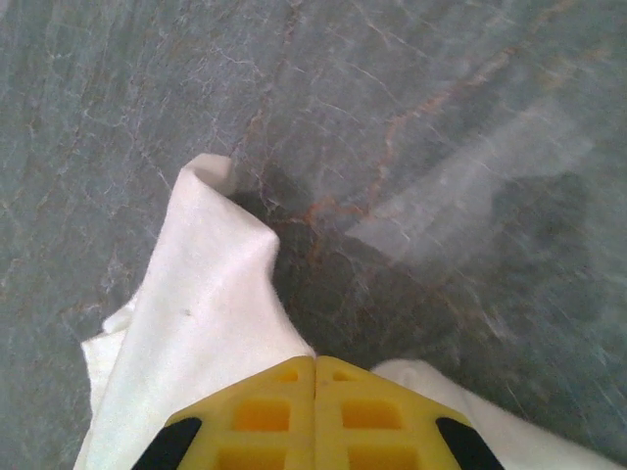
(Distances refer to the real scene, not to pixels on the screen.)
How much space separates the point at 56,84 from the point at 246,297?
221 millimetres

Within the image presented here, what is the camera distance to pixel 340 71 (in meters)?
0.15

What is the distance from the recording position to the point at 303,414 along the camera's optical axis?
66 mm

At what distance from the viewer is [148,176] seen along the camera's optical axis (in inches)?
8.25

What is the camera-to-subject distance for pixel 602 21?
0.11m

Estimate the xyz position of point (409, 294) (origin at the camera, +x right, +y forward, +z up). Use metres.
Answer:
(0.034, 0.144, -0.024)

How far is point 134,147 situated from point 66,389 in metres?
0.18

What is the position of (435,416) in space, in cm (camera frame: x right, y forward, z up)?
(2.0, 6.4, -3.1)

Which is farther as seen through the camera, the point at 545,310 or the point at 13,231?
the point at 13,231

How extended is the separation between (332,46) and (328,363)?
0.12m

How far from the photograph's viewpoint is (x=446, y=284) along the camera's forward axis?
0.452 feet

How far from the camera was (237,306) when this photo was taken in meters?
0.13

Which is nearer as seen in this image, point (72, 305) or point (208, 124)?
point (208, 124)

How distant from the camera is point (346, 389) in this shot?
7.4 cm

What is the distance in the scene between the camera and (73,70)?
23.7cm

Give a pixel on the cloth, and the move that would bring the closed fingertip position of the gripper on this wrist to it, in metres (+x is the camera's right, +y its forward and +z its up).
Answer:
(206, 304), offset (-0.040, 0.043, 0.009)

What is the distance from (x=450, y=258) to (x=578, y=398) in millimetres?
58

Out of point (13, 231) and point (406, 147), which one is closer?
point (406, 147)
